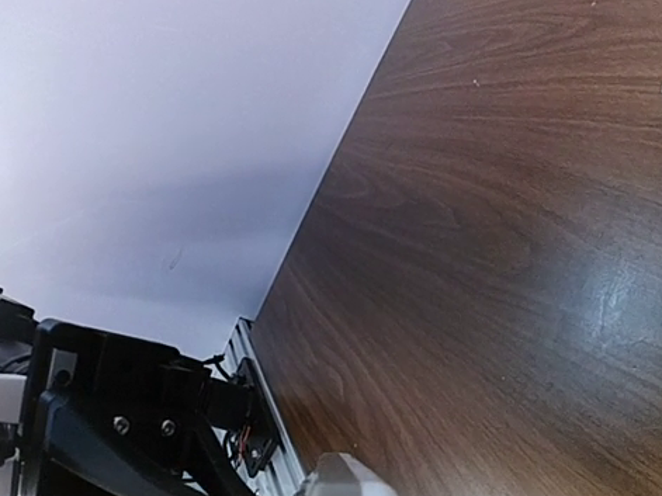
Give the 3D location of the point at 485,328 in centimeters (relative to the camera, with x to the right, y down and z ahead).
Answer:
(10.5, 5.3, 30.9)

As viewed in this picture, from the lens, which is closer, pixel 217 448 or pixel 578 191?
pixel 217 448

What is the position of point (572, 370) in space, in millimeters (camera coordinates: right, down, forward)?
(134, 66, 235)

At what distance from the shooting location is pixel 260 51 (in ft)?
2.225

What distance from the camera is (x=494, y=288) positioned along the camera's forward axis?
1.038ft

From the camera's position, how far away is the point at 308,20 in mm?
689

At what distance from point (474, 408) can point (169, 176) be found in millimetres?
555

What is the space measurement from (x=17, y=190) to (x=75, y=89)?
6.85 inches

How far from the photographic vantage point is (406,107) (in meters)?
0.545

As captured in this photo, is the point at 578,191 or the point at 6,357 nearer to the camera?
the point at 6,357

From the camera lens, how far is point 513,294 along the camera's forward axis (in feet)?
0.976

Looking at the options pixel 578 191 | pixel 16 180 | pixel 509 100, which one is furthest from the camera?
pixel 16 180

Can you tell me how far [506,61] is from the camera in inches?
15.61

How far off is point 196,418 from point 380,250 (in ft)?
1.063

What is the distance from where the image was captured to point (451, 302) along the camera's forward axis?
0.350 metres

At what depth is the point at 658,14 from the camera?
0.251 metres

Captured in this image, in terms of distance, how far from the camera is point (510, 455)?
246 mm

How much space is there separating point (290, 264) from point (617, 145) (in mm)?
489

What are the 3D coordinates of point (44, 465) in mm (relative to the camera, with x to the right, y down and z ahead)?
(-94, 71, 125)

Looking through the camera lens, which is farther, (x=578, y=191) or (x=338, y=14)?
(x=338, y=14)

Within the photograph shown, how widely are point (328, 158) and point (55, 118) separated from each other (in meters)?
0.425

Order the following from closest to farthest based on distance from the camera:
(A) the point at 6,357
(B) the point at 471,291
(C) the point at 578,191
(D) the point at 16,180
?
(A) the point at 6,357 → (C) the point at 578,191 → (B) the point at 471,291 → (D) the point at 16,180

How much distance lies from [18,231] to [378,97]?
0.567 m
